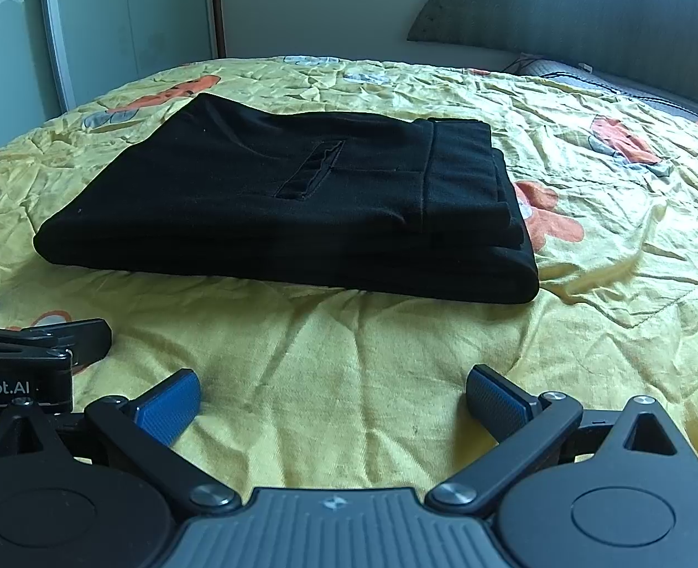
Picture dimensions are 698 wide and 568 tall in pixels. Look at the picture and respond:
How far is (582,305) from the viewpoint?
181mm

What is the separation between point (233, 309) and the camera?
179 millimetres

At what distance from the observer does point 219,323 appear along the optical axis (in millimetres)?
171

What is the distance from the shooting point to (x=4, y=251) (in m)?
0.21

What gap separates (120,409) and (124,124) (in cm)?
42.8

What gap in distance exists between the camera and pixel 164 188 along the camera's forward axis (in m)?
0.22

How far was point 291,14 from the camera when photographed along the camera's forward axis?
1276 mm

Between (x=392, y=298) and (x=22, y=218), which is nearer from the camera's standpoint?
(x=392, y=298)

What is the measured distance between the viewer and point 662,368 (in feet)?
0.48

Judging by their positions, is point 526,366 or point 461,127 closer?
point 526,366

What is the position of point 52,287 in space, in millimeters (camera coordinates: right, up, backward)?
(-165, -2, -188)

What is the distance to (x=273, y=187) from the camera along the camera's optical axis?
21.5 cm

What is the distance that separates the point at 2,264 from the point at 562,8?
1.52 meters

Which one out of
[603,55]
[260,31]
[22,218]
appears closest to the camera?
[22,218]

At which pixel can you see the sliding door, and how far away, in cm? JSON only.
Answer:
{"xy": [129, 5], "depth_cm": 88.3}

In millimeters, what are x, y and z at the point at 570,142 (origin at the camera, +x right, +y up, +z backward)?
(227, 143, -360)

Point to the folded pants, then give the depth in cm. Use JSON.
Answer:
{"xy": [295, 204], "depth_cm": 19.4}

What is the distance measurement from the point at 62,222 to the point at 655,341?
31.8 centimetres

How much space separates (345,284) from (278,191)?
0.208ft

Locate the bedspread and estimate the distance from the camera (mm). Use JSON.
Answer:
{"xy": [643, 237], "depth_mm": 224}
